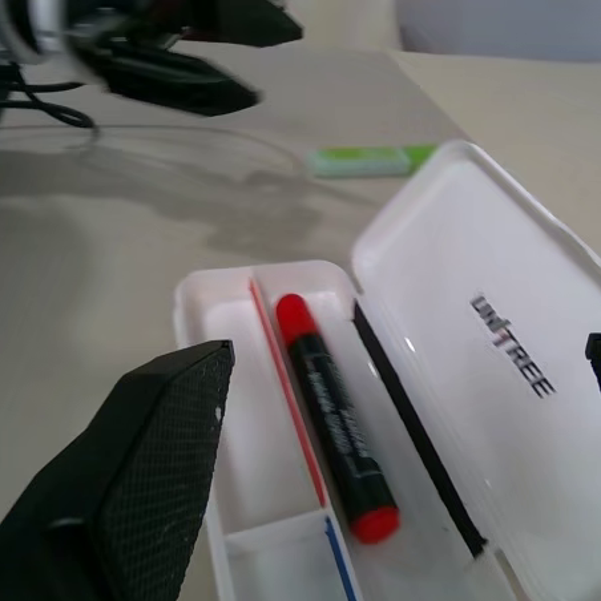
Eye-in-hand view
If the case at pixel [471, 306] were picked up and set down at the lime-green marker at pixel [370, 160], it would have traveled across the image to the left.
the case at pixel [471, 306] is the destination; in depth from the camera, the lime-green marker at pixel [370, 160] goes closer
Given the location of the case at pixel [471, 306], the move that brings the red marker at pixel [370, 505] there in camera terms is 0.04 metres to the right, 0.07 metres up and 0.04 metres forward.
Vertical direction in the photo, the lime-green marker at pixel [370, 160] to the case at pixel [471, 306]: down.
